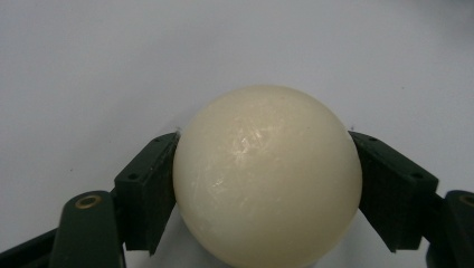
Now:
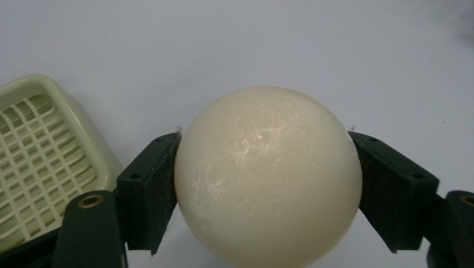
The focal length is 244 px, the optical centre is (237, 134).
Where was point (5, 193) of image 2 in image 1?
out of view
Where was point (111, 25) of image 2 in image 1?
out of view
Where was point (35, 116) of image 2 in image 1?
out of view
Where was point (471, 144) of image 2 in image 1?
hidden
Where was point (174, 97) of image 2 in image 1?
out of view
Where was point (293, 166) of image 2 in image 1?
moved
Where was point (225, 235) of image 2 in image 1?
moved
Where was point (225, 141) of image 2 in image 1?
moved
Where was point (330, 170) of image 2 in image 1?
moved
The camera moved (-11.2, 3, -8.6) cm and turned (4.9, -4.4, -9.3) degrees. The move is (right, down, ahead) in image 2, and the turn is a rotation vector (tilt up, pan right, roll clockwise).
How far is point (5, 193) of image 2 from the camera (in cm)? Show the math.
Same point in image 1: out of view, so can't triangulate
Estimated depth ≈ 15.3 cm
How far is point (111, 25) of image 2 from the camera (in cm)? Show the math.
Same point in image 1: out of view, so can't triangulate
Estimated depth ≈ 24.8 cm
